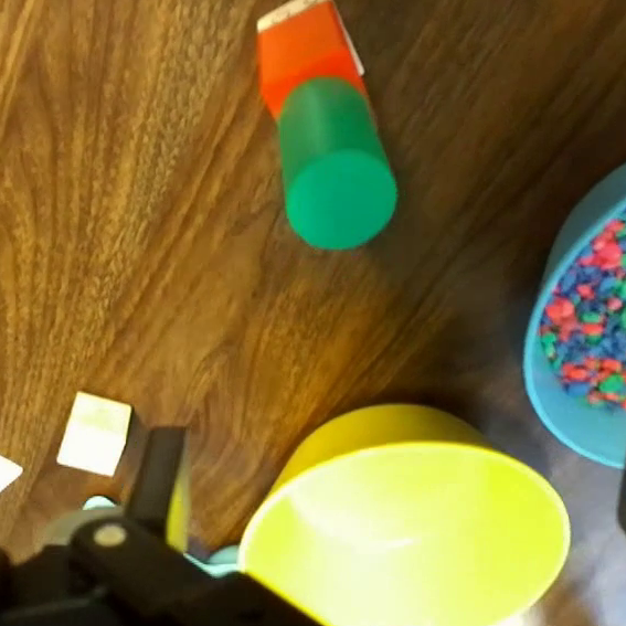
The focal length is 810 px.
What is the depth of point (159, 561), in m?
0.11
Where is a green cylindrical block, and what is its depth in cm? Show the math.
Location: (340, 184)
Opposite edges: (282, 168), (386, 157)
Size in the image = sqrt((386 - 282)^2 + (168 - 157)^2) = 105 px
Actual size ≈ 2.7 cm
Distance = focal length * actual size / size in the image = 810 * 2.7 / 105 = 20.8 cm
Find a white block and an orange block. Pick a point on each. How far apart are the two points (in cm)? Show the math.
White block: at (99, 416), depth ≈ 43.3 cm
Orange block: at (301, 44), depth ≈ 26.4 cm
Gap in the image plane ≈ 16.3 cm
Depth gap = 43.3 - 26.4 = 16.9 cm
Distance = sqrt(gap in the image plane^2 + depth gap^2) = sqrt(16.3^2 + 16.9^2) = 23.5 cm
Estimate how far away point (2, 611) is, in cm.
10.4
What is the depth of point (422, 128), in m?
0.35
